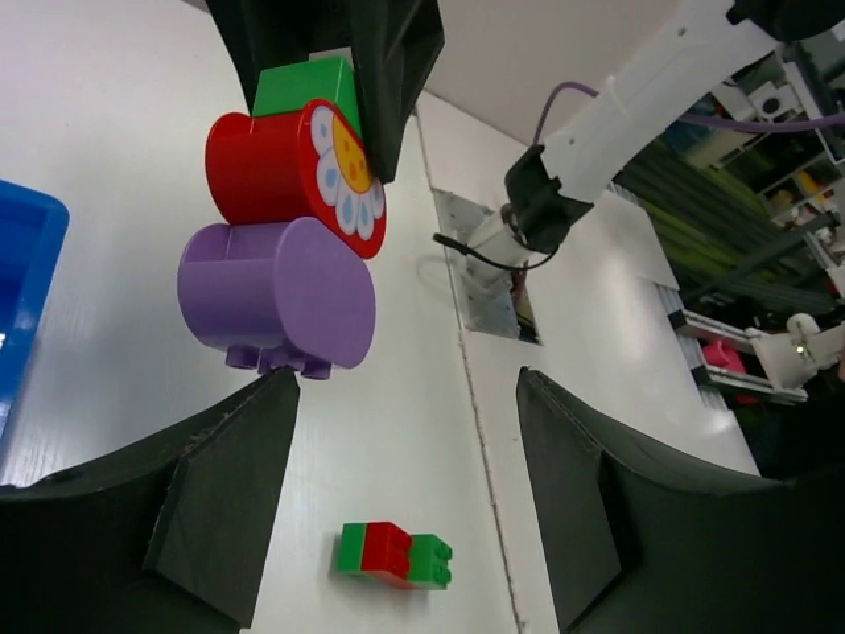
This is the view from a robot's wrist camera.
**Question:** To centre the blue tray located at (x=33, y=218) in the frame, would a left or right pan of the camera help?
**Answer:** left

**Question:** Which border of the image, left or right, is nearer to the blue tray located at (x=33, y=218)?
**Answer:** left

